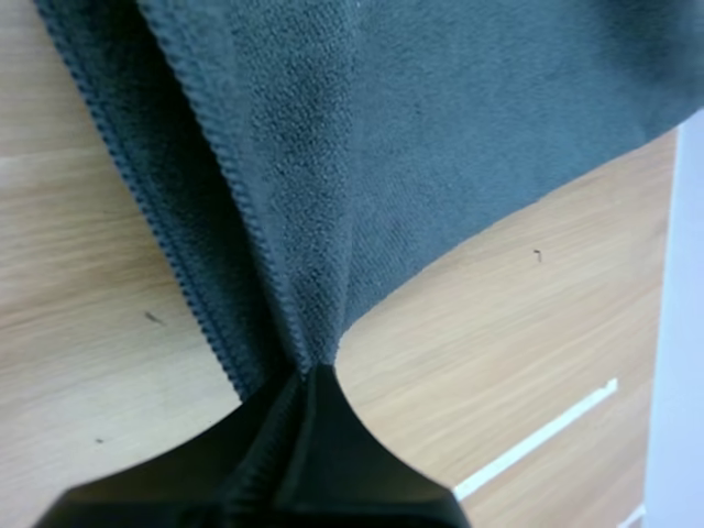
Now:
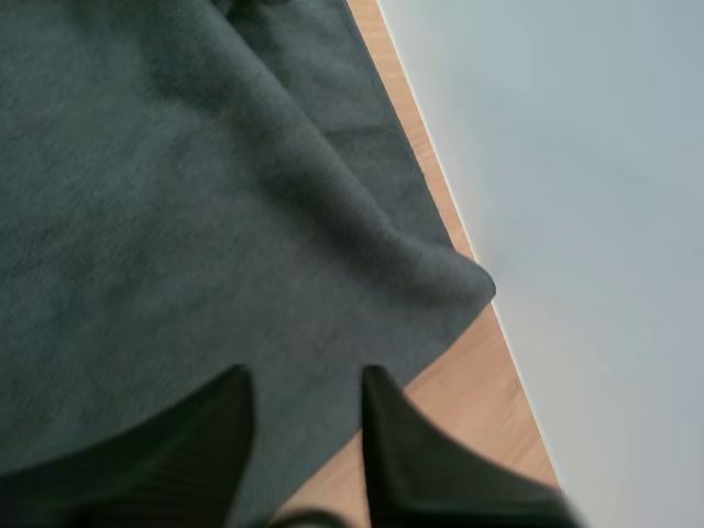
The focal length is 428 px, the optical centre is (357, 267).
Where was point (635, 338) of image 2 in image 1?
out of view
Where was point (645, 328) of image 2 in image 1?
out of view
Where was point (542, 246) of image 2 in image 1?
out of view
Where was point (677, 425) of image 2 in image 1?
out of view
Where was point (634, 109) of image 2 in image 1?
out of view
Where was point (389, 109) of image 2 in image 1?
out of view
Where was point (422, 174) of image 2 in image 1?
out of view
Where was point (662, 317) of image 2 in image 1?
out of view
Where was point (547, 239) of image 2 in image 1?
out of view
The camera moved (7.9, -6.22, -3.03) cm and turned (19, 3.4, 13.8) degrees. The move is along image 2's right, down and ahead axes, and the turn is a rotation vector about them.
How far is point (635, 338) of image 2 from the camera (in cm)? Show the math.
In image 1: out of view, so can't triangulate
Depth by eye ≈ 27.2 cm
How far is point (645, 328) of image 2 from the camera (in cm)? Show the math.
In image 1: out of view, so can't triangulate
Depth by eye ≈ 26.5 cm
